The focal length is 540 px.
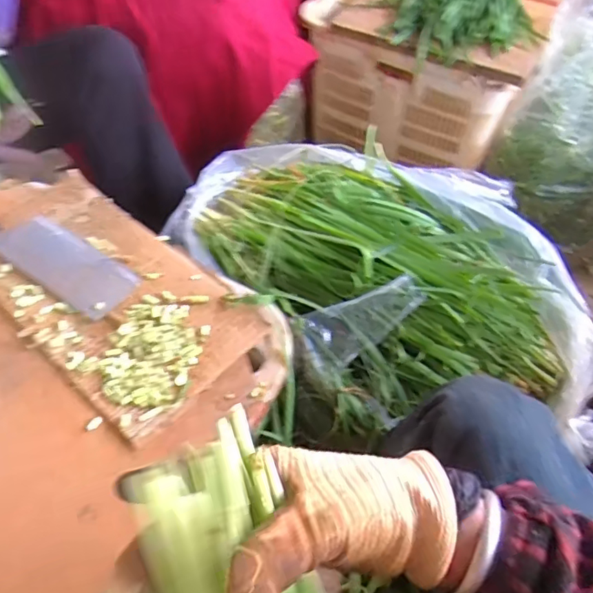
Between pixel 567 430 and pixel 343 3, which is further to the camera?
pixel 343 3

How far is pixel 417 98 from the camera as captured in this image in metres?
1.00

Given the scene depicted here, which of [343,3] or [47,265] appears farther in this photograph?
[343,3]

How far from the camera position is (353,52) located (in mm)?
1011

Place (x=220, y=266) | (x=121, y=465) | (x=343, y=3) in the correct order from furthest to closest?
(x=343, y=3) → (x=220, y=266) → (x=121, y=465)

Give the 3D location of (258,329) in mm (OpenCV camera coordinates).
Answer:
(-39, 34, 561)

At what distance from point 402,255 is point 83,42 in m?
0.51

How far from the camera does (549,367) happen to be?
0.64 meters

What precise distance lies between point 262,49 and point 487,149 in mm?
484

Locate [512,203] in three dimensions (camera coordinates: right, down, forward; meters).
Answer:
(0.314, -0.136, 0.771)

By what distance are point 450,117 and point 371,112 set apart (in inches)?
6.48

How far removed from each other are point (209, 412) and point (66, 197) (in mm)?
352

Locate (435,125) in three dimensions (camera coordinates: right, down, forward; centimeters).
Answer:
(27.1, -33.5, 102.8)

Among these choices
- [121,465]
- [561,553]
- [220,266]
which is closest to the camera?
[561,553]

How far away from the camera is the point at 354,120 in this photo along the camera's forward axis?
3.721 ft

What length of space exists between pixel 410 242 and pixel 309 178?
184mm

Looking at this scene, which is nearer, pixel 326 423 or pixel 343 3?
pixel 326 423

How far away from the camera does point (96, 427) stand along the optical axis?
493 millimetres

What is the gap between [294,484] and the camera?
0.27 meters

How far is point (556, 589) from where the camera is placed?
26.0 cm

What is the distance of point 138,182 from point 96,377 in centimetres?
40.2

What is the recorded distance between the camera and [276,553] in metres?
0.23

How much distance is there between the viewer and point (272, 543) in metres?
0.23
